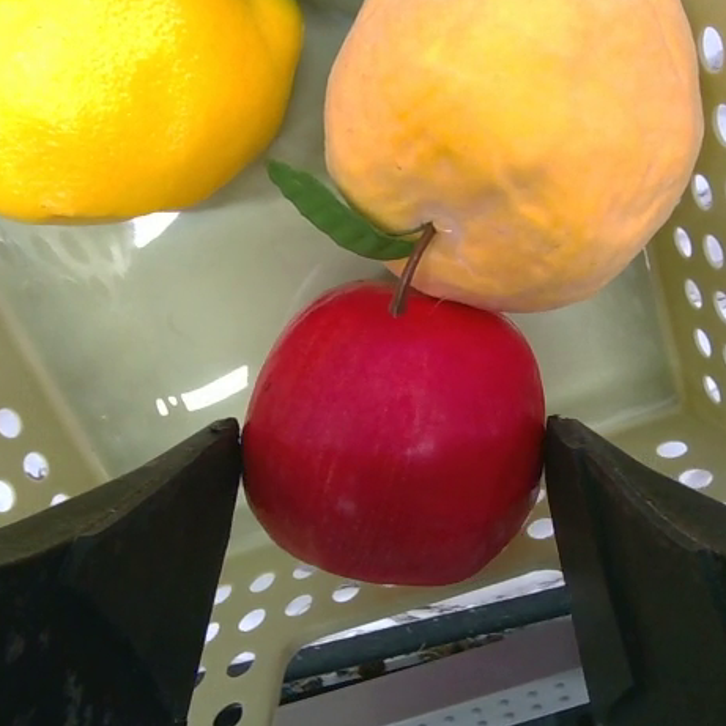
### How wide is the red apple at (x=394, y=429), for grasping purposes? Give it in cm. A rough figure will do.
6cm

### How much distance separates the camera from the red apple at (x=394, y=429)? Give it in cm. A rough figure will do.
12cm

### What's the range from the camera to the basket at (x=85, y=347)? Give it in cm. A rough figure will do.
19cm

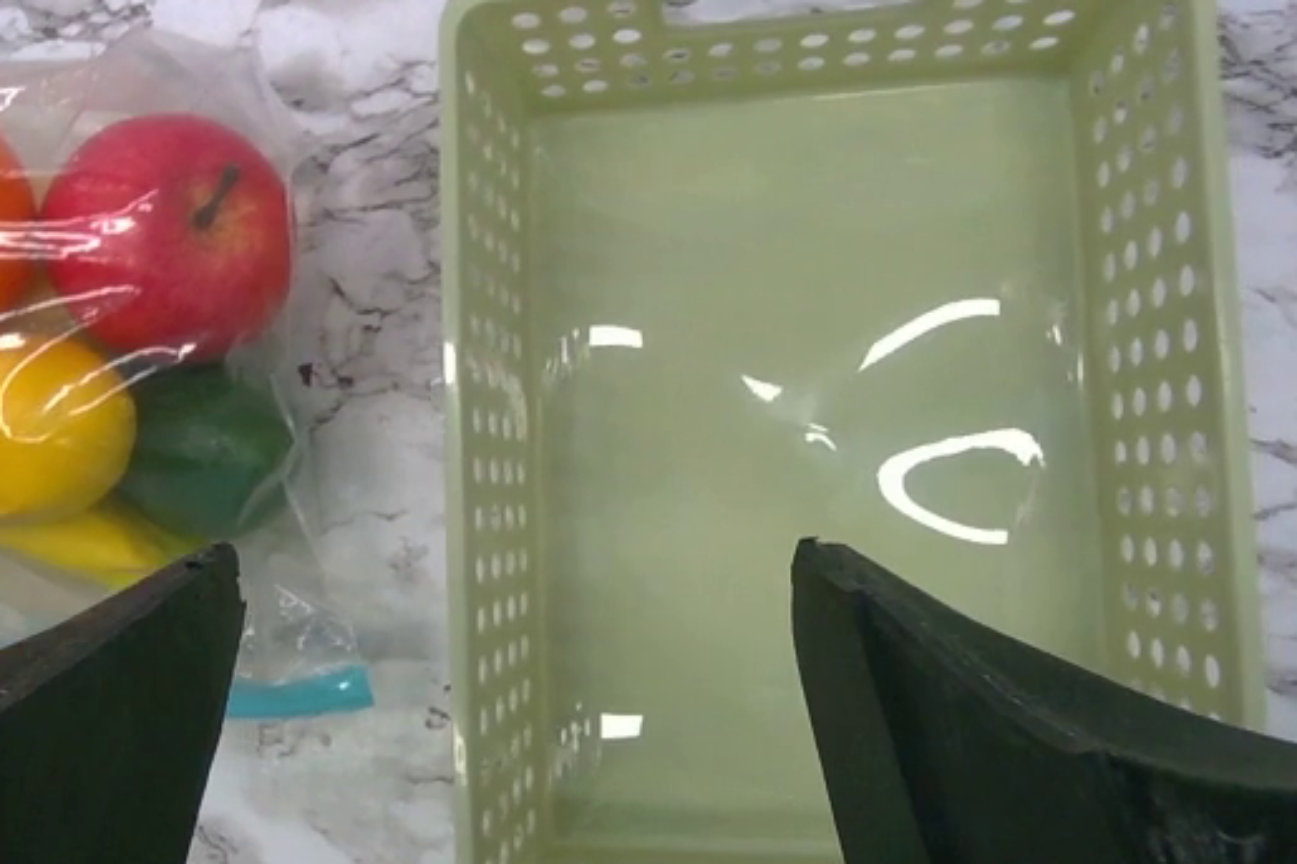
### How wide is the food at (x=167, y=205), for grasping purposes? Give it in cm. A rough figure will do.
6cm

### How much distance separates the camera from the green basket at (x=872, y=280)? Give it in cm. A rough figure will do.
34cm

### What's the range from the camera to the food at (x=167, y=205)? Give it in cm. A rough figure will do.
28cm

